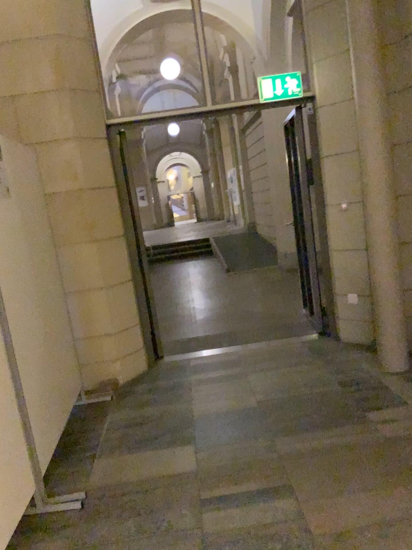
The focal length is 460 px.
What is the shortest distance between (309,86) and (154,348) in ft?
9.01

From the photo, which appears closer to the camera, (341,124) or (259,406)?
(259,406)

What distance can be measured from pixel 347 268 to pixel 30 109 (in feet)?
9.49

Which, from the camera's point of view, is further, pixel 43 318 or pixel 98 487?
pixel 43 318

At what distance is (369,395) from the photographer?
3016 mm

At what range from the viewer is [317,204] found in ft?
13.6

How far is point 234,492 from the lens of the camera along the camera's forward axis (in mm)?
2225

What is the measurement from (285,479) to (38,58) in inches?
133

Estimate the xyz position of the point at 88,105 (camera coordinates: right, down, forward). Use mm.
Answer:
(-929, -1297, 3635)

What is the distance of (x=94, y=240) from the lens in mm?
3721

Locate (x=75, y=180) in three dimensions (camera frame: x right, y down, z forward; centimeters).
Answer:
(-103, -70, 364)

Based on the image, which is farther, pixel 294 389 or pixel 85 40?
pixel 85 40

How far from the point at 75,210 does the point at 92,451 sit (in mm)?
1831

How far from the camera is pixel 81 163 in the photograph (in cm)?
363

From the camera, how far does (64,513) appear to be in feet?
7.34

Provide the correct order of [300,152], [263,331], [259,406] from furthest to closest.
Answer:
[263,331], [300,152], [259,406]

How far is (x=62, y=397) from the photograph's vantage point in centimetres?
298

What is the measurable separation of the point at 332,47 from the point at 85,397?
3408 millimetres

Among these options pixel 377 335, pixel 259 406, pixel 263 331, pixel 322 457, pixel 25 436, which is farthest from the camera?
pixel 263 331

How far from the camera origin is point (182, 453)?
2.63m

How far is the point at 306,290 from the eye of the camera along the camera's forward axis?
4.74 m

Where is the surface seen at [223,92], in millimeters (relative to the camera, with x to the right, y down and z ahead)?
(159, -1549, 4023)

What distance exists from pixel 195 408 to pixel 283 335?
1.58 m
